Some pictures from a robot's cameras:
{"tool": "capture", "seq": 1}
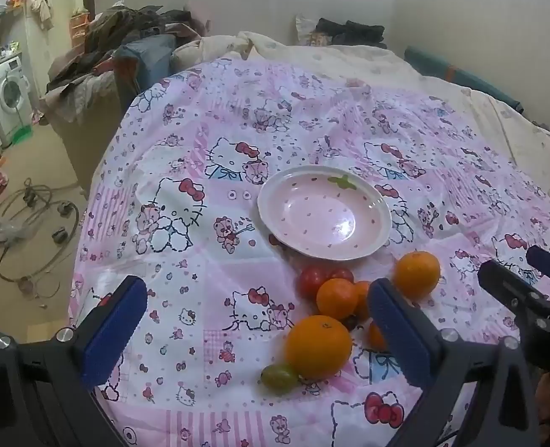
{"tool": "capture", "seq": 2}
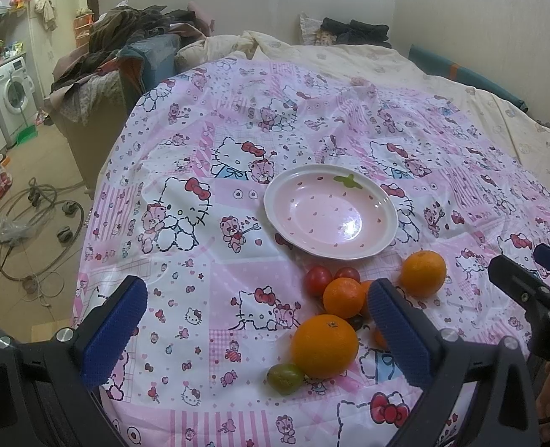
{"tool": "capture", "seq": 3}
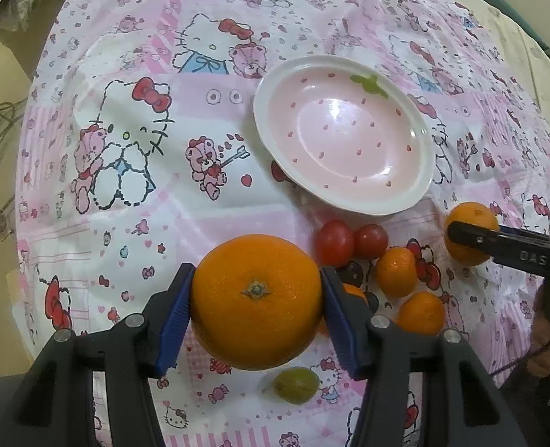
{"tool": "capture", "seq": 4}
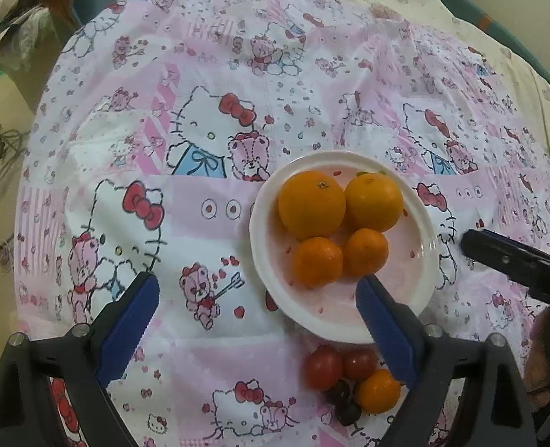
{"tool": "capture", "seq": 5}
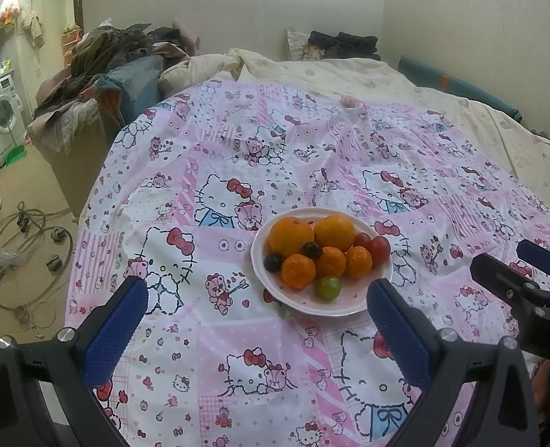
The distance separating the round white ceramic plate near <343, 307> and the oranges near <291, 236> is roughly 11.3 cm.
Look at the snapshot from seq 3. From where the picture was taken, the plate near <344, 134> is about 25.5 cm away.
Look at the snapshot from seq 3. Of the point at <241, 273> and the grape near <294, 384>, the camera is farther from the grape near <294, 384>.
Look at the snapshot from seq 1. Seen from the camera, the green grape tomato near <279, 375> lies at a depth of 19.9 cm.
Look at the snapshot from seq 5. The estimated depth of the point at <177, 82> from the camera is 73.0 cm.
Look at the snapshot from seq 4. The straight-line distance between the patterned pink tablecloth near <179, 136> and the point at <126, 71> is 13.9 cm.
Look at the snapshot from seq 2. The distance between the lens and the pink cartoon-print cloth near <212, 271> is 27.8 cm.
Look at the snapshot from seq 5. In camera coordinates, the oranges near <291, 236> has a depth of 33.8 cm.
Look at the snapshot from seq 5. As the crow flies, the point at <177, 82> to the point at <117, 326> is 86.8 cm.
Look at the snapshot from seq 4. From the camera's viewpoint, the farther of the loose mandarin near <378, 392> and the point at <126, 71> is the point at <126, 71>.
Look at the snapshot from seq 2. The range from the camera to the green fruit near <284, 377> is 19.7 cm.
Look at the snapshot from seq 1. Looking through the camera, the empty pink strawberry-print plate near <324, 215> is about 38.8 cm away.
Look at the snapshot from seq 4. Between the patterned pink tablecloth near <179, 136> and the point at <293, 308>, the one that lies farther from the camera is the patterned pink tablecloth near <179, 136>.
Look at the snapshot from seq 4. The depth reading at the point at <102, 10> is 21.5 cm.
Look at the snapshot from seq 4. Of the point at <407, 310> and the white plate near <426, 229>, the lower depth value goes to the point at <407, 310>.
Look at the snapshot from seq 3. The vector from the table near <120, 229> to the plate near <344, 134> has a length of 22.7 cm.
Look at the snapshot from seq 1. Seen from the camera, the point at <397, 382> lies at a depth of 20.4 cm.
